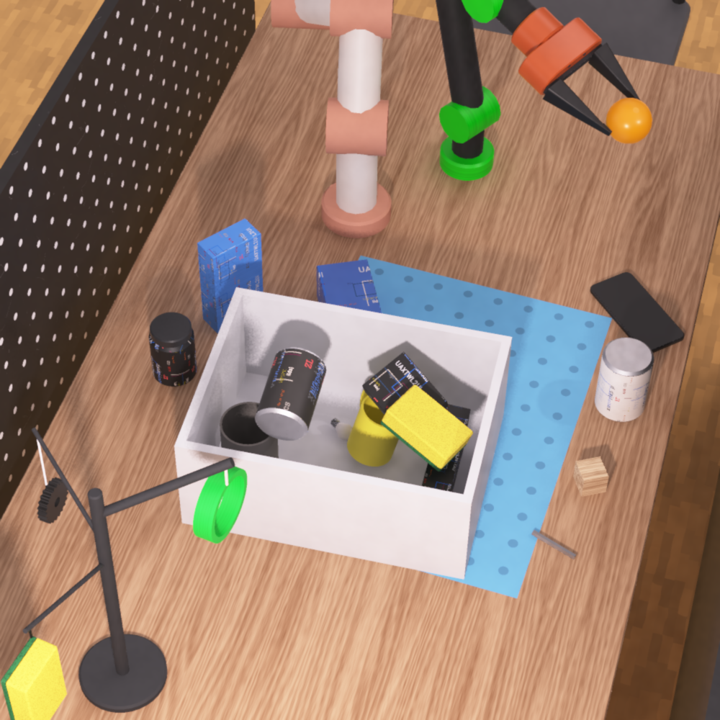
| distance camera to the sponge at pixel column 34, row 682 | 2.03 m |
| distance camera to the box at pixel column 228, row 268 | 2.71 m |
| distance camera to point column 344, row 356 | 2.66 m |
